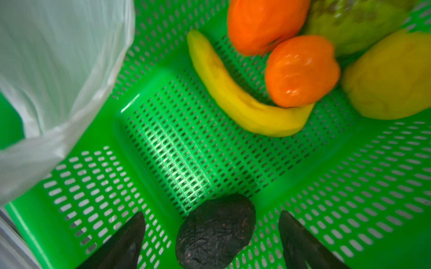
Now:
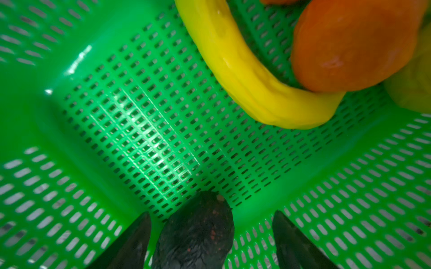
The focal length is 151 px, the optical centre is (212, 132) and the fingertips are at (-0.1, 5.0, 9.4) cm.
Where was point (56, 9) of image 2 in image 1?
[135, 70]
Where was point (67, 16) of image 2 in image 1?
[139, 73]
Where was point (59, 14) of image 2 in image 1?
[136, 72]
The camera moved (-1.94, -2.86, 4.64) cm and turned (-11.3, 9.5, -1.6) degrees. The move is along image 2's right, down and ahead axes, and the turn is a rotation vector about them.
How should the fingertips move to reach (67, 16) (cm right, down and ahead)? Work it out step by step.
Match in image 1: (139, 73)
Lens distortion: small, but non-square pixels can throw off triangulation
Depth ~ 10.1 cm
Right of the camera ~ -9.7 cm
Down from the camera ~ -7.3 cm
From the fingertips = (right, down, depth) - fingertips = (-9.7, -7.3, 10.1) - (-0.1, 5.0, 9.4) = (-9.6, -12.3, 0.7) cm
Would the fingertips close on that exact spot? no
